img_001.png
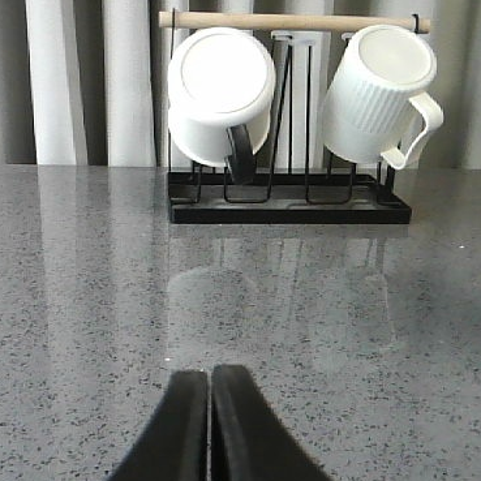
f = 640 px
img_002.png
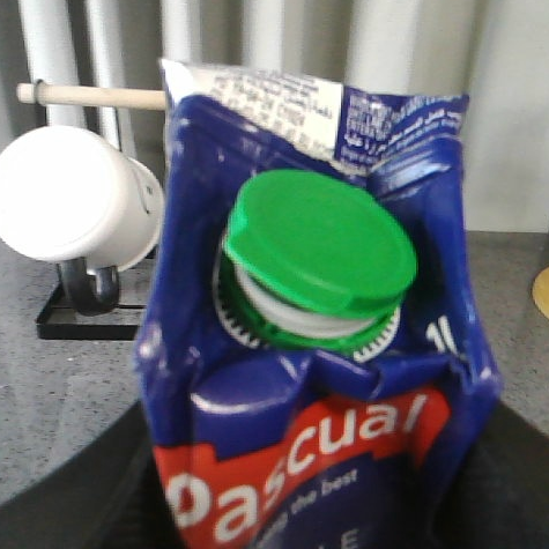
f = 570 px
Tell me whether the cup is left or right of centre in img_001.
right
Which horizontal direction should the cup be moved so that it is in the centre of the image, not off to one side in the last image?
right
